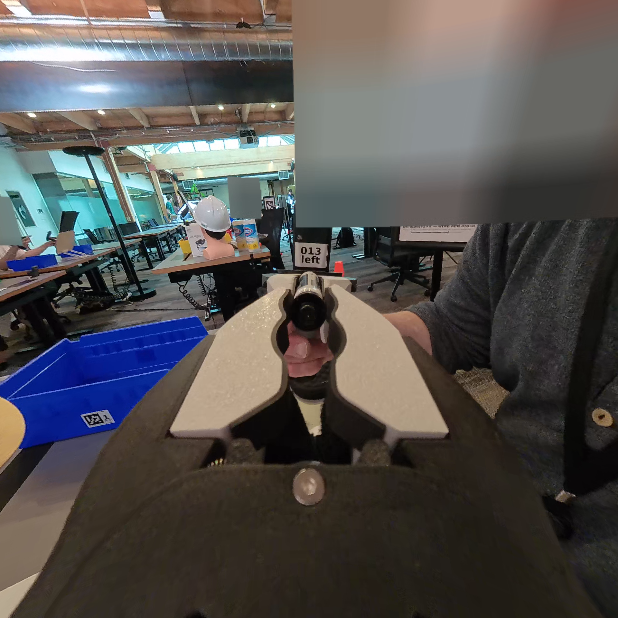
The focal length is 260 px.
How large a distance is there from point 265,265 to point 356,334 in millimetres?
2109

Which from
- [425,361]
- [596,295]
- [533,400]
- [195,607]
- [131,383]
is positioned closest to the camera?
[195,607]

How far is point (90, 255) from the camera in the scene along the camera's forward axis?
9.588 ft

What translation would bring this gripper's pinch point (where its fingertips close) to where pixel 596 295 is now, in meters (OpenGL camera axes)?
(0.227, 0.000, -0.062)

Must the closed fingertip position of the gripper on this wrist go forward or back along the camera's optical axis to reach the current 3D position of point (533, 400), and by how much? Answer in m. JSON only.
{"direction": "forward", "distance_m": 0.115}

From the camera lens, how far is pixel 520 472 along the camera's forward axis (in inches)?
2.17

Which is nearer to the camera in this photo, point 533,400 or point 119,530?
point 119,530

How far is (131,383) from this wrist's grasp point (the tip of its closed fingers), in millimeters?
399

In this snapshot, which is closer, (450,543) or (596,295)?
(450,543)

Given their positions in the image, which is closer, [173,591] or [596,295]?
[173,591]

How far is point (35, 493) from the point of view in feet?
1.146

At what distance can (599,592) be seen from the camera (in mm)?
211

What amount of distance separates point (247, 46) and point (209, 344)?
4.116 m

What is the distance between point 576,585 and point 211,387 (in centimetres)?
8.0

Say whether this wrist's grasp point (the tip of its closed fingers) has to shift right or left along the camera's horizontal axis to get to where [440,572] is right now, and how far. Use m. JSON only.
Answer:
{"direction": "right", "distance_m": 0.019}

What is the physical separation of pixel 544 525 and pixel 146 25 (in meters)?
4.252

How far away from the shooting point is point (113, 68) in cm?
310.1

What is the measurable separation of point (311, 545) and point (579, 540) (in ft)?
1.105

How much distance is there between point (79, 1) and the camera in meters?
2.678

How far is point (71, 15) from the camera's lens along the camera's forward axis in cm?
273.1

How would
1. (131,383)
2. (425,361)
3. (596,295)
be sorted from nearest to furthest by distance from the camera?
(425,361), (596,295), (131,383)

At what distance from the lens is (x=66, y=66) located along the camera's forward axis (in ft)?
9.750

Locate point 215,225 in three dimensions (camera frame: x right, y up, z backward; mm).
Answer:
(-580, 516, -1602)

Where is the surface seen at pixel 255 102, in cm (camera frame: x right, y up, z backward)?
(-74.3, 288.2, -361.9)

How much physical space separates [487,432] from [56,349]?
72.7 centimetres

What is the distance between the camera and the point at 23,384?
449 millimetres

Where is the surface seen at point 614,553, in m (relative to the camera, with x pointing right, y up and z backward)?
(0.238, -0.190, -0.202)
